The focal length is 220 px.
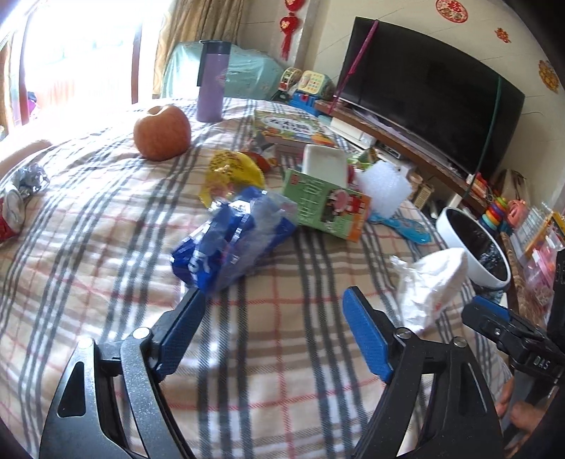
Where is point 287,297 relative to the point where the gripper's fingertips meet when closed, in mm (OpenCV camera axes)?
(12, 16, 34)

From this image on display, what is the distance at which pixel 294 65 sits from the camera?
1500mm

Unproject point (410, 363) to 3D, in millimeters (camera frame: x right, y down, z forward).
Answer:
(48, 45, 54)

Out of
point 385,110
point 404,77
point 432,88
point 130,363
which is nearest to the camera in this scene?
point 130,363

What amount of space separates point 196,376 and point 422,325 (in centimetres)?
18.0

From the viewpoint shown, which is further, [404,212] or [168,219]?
[404,212]

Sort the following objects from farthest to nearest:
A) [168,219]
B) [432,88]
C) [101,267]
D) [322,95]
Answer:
[322,95] → [432,88] → [168,219] → [101,267]

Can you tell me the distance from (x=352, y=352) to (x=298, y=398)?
56 mm

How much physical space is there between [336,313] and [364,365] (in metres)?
0.051

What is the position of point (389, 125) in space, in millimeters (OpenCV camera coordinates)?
(765, -696, 1150)

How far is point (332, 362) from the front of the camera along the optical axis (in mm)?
134

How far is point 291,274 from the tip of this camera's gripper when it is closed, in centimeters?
5.3

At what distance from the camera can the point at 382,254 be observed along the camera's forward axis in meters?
0.226

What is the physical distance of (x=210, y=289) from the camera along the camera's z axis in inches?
5.71

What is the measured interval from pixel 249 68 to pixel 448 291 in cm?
189.3

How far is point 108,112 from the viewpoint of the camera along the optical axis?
0.438m

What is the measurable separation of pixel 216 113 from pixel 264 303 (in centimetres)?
43.8

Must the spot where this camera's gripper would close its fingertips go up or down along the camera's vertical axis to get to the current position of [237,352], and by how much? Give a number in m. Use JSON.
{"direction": "down", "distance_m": 0.045}

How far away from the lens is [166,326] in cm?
7.6

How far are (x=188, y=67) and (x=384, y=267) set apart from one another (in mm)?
2029

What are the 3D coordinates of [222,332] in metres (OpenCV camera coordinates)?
(-0.034, 0.068, 0.135)

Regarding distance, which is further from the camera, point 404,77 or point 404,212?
point 404,77

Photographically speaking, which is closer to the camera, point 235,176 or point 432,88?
point 235,176

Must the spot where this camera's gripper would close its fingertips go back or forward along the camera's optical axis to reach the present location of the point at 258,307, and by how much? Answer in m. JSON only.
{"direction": "forward", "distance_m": 0.023}

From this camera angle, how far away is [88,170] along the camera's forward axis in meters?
0.225

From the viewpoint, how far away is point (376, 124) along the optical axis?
113.0 cm

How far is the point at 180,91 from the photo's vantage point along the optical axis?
1500mm
